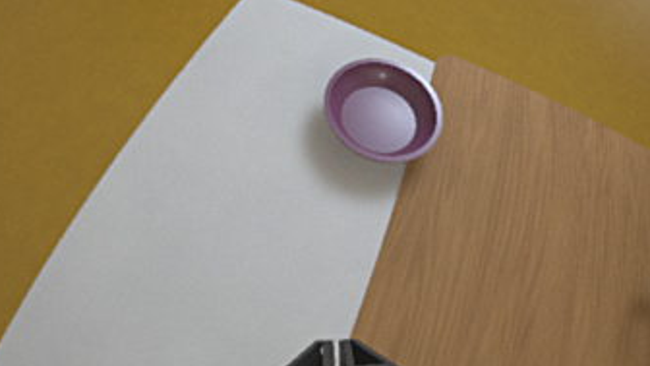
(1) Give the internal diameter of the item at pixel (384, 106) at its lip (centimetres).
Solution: 8 cm
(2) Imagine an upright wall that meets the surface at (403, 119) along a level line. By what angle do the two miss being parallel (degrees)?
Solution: 89°
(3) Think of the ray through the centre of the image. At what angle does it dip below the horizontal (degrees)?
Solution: 65°
